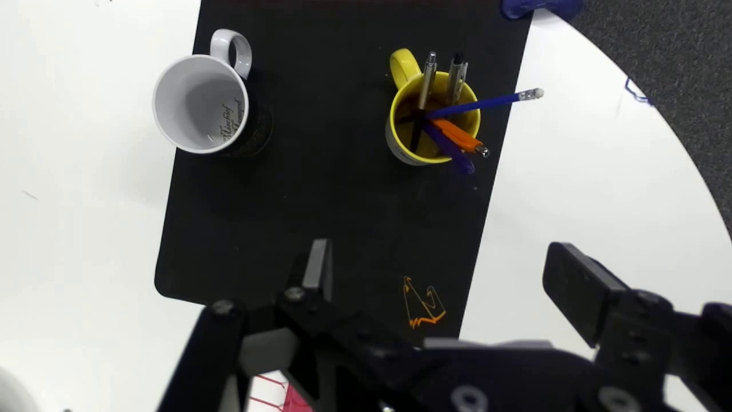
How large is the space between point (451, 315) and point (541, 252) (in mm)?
129

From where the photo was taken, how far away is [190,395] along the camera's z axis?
0.077 m

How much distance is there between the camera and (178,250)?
46.5 cm

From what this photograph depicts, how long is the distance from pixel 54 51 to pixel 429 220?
0.478 meters

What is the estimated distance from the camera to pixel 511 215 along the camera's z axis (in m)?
0.457

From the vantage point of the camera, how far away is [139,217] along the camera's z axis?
465 mm

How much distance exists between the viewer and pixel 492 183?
45.5cm

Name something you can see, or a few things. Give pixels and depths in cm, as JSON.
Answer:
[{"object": "orange pen", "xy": [455, 135], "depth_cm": 35.6}, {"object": "blue pencil", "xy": [485, 105], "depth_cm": 33.6}, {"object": "black cup", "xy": [198, 103], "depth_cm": 41.5}]

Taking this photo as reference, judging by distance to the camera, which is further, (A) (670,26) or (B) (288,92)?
(A) (670,26)

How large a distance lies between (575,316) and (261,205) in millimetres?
377

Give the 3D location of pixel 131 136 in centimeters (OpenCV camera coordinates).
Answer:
(-26.7, -8.1, 45.9)

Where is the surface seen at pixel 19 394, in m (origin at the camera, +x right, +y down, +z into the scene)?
(-0.419, 0.233, 0.482)

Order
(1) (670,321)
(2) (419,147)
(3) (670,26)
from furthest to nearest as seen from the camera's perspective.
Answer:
(3) (670,26), (2) (419,147), (1) (670,321)

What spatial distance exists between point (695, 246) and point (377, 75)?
420mm

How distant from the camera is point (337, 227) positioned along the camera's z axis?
18.10 inches

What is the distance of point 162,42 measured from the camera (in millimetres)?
451

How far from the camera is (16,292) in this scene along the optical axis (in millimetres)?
474

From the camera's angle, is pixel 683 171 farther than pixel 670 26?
No
